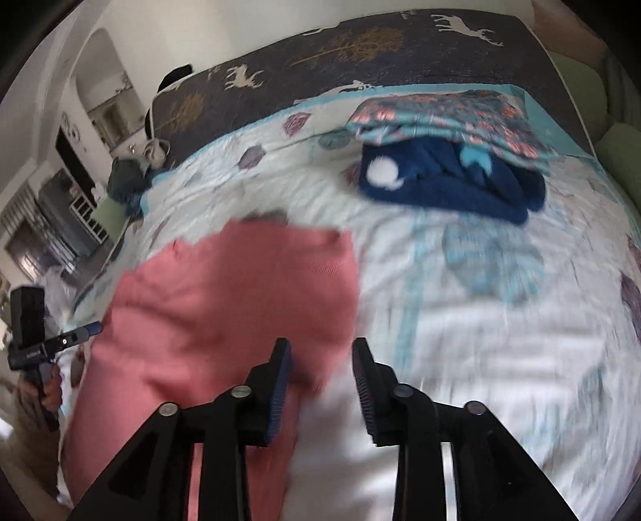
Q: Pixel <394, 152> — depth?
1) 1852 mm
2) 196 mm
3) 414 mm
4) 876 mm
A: 2
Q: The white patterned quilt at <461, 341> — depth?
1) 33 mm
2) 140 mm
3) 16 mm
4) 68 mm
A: 2
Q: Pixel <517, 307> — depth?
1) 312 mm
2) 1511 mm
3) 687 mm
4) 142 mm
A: 4
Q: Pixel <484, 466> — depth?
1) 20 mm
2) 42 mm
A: 2
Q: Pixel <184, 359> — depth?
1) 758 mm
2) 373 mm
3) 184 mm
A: 3
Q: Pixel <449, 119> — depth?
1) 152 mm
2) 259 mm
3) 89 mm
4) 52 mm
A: 1
